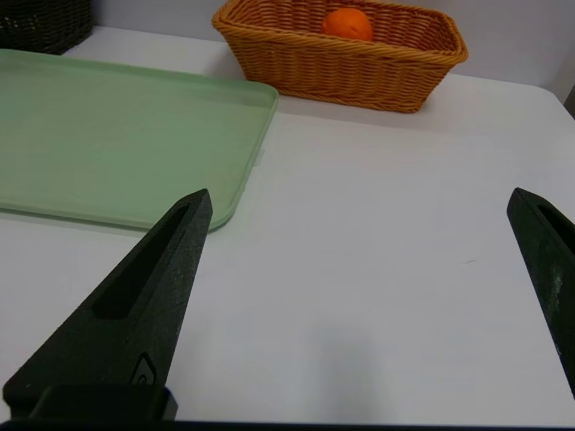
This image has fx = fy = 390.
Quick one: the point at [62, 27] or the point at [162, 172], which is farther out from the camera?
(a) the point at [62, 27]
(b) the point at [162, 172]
a
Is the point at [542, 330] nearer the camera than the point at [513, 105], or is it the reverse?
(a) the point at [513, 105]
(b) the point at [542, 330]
b
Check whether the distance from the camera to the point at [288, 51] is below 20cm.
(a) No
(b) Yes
a
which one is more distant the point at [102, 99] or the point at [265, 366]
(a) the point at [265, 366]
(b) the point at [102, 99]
b
